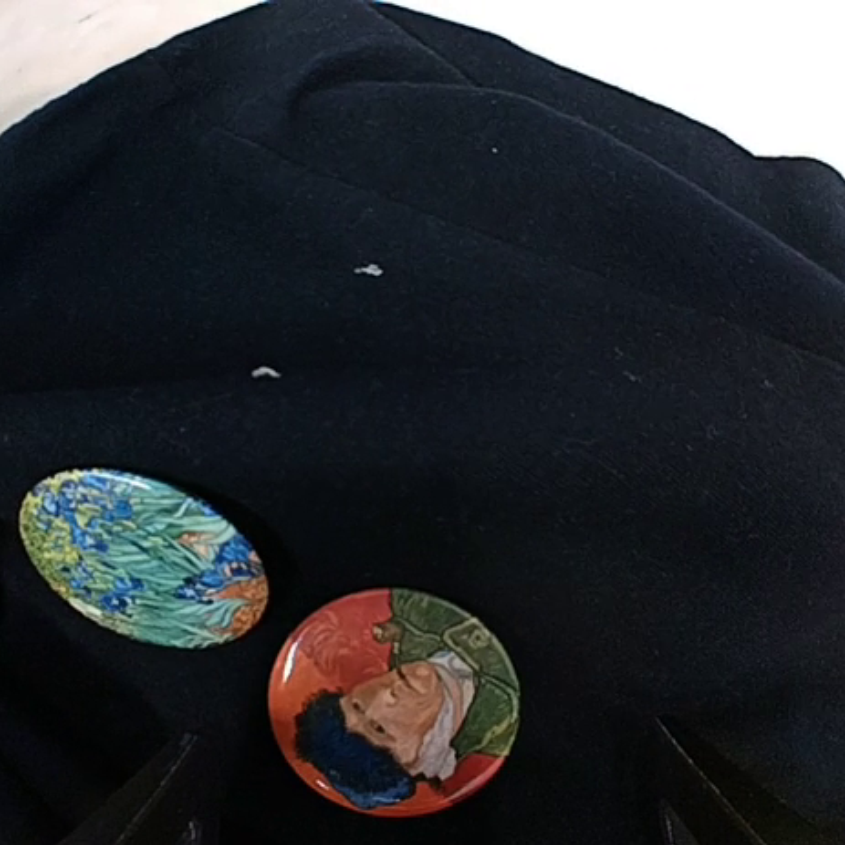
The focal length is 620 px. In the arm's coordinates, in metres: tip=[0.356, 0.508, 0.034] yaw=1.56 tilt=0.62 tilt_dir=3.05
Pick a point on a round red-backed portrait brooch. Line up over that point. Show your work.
Round red-backed portrait brooch: pixel (395, 703)
Going straight down, the gripper lands at: (418, 750)
Gap right in the image ≈ -0.004 m
Gap up in the image ≈ 0.010 m
Image right, in the arm's axes = (cos(yaw), sin(yaw)) = (cos(1.56), sin(1.56)) = (0.011, 1.000)
Image up, in the arm's axes = (-sin(yaw), cos(yaw)) = (-1.000, 0.011)
Move = gap right × image right + gap up × image up = -0.004 × (0.011, 1.000) + 0.010 × (-1.000, 0.011) = (-0.010, -0.004) m
Target = tip + move = (0.356, 0.508) + (-0.010, -0.004) = (0.346, 0.504) m
Distance to move = √((-0.010)² + (-0.004)²) = 0.011 m
Lined up to begin with (within 0.02 m)? 0.011 < 0.02, so yes
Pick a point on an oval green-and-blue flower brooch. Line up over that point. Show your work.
Oval green-and-blue flower brooch: pixel (145, 557)
Going straight down, the gripper lands at: (418, 750)
Gap right in the image ≈ -0.045 m
Gap up in the image ≈ 0.035 m
Image right, in the arm's axes = (cos(yaw), sin(yaw)) = (cos(1.56), sin(1.56)) = (0.011, 1.000)
Image up, in the arm's axes = (-sin(yaw), cos(yaw)) = (-1.000, 0.011)
Move = gap right × image right + gap up × image up = -0.045 × (0.011, 1.000) + 0.035 × (-1.000, 0.011) = (-0.035, -0.045) m
Target = tip + move = (0.356, 0.508) + (-0.035, -0.045) = (0.321, 0.463) m
Distance to move = √((-0.035)² + (-0.045)²) = 0.057 m
Lined up to begin with (within 0.02 m)? 0.057 ≥ 0.02, so no
